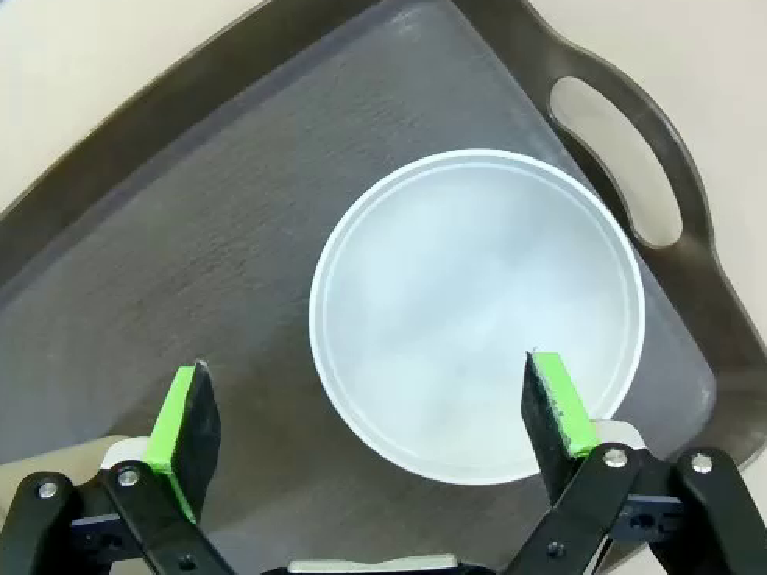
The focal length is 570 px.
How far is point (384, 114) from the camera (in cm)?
25.1
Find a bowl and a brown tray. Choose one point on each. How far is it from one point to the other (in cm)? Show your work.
Bowl: at (474, 310), depth ≈ 22.4 cm
Brown tray: at (234, 139), depth ≈ 25.5 cm
Difference in the image plane ≈ 13.1 cm
Depth difference = 25.5 - 22.4 = 3.1 cm
Total distance = √(difference in the image plane² + depth difference²) = √(13.1² + 3.1²) = 13.5 cm
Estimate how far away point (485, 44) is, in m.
0.253
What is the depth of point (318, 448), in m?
0.234
